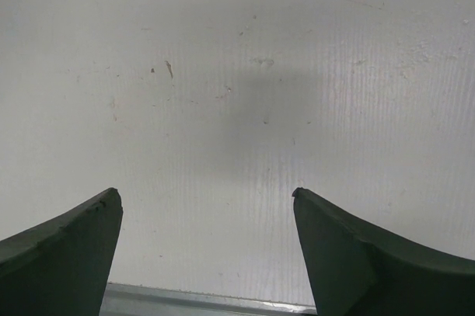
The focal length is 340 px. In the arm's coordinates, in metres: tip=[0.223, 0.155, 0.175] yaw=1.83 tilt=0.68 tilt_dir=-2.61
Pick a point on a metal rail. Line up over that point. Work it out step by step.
Metal rail: at (207, 309)
Where the gripper would land: (249, 132)
Error right in the picture: about -0.042 m
Error up in the picture: about -0.196 m
Picture right, in the arm's axes = (cos(yaw), sin(yaw)) = (cos(1.83), sin(1.83)) = (-0.256, 0.967)
Picture up, in the arm's axes = (-sin(yaw), cos(yaw)) = (-0.967, -0.256)
Move = error right * picture right + error up * picture up = -0.042 * (-0.256, 0.967) + (-0.196) * (-0.967, -0.256) = (0.200, 0.010) m
Goal = tip + move = (0.223, 0.155) + (0.200, 0.010) = (0.423, 0.165) m
Length of the move = sqrt(0.200^2 + 0.010^2) = 0.200 m
Lined up before the move (within 0.02 m)? 0.200 >= 0.02, so no
